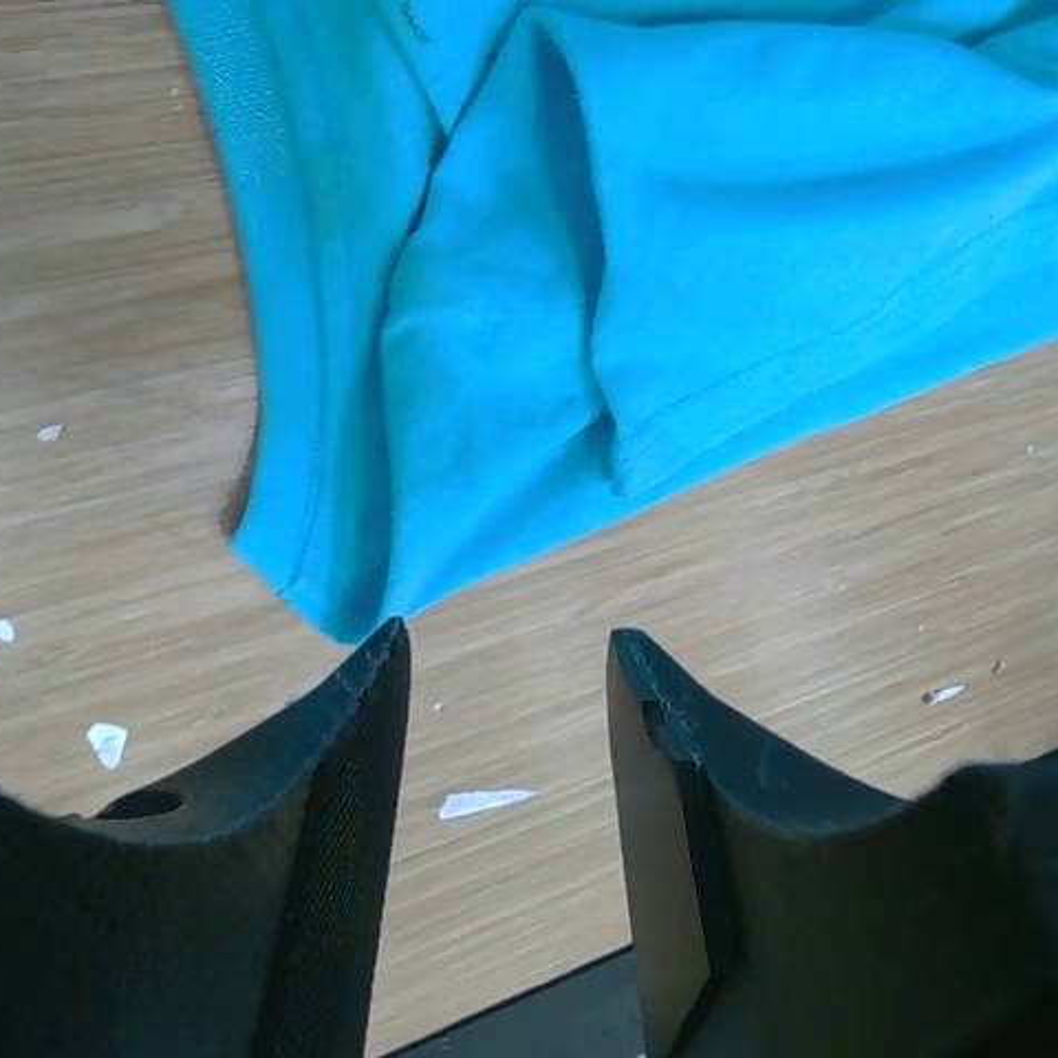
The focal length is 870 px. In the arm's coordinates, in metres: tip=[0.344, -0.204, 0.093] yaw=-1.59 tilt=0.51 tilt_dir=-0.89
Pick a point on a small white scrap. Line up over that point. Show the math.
Small white scrap: at (474, 803)
Spot straight below the gripper: (400, 468)
Gap right in the picture ≈ 0.021 m
Gap up in the picture ≈ -0.144 m
Picture right, in the arm's axes = (cos(yaw), sin(yaw)) = (cos(-1.59), sin(-1.59)) = (-0.019, -1.000)
Picture up, in the arm's axes = (-sin(yaw), cos(yaw)) = (1.000, -0.019)
Move = gap right × picture right + gap up × picture up = 0.021 × (-0.019, -1.000) + (-0.144) × (1.000, -0.019) = (-0.144, -0.018) m
New position = tip + move = (0.344, -0.204) + (-0.144, -0.018) = (0.200, -0.222) m
Length of the move = √((-0.144)² + (-0.018)²) = 0.145 m
Lined up to begin with (within 0.02 m)? 0.145 ≥ 0.02, so no
